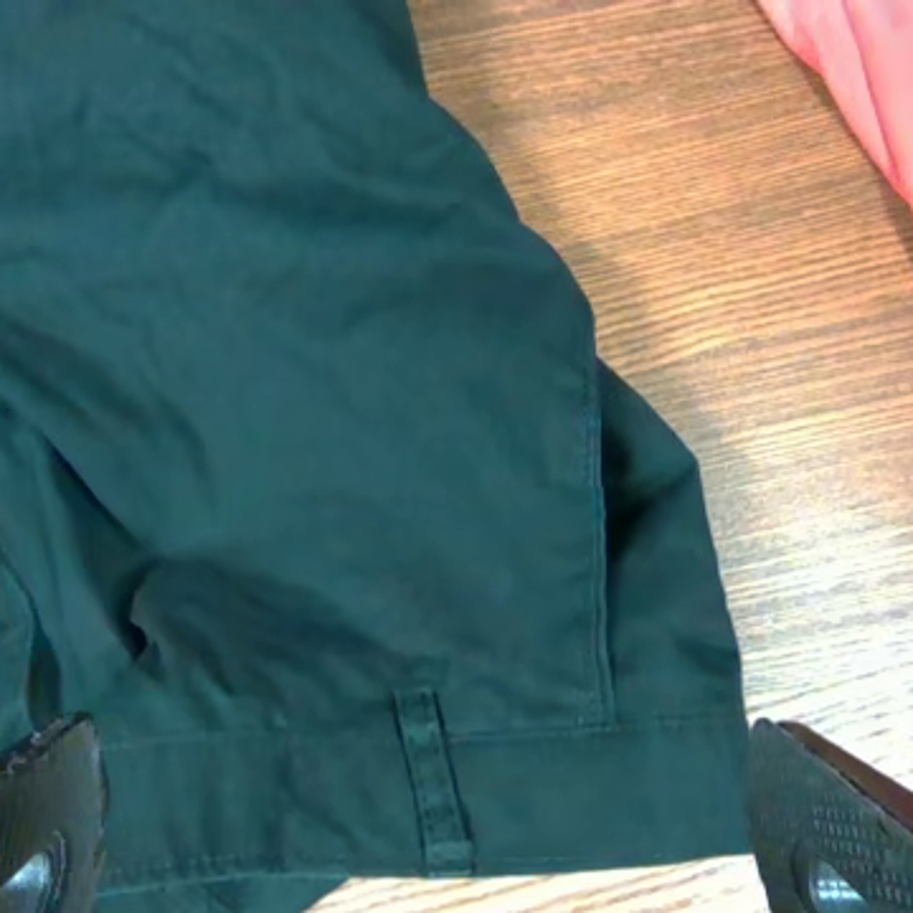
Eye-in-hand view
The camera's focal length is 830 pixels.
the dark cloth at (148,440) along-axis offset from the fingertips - 173 millimeters
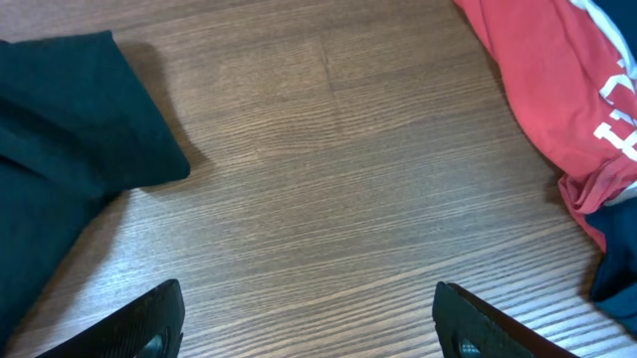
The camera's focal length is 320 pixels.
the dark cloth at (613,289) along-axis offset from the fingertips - 128 millimeters
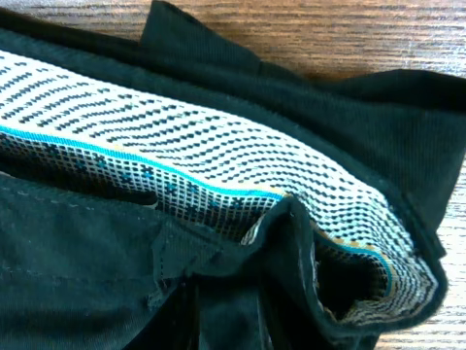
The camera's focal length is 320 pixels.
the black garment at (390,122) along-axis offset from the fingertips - 8 millimeters
